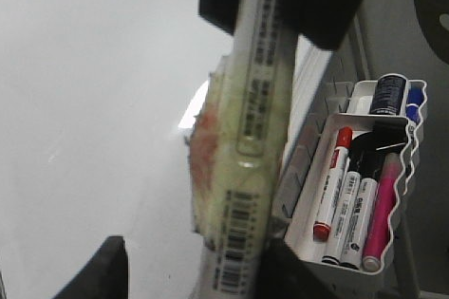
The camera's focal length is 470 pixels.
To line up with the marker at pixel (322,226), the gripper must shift right.
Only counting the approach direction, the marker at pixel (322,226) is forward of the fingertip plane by 27 centimetres.
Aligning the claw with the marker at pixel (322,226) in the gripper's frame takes 12 centimetres right and 15 centimetres down.
